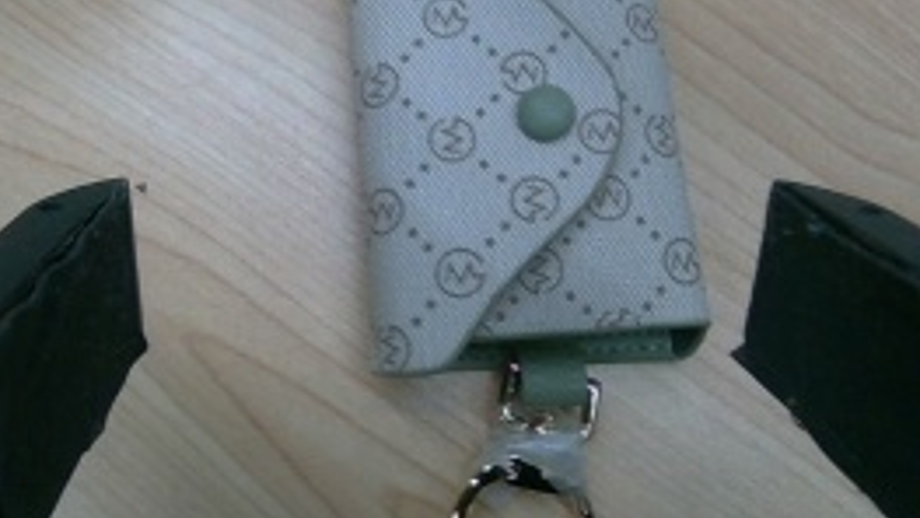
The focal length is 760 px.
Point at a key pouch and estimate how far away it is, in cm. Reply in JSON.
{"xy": [522, 187], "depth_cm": 13.3}
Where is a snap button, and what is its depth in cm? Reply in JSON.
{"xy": [543, 106], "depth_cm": 13.5}
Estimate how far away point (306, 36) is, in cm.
16.7
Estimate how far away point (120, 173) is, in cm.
15.8
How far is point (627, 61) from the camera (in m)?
0.146
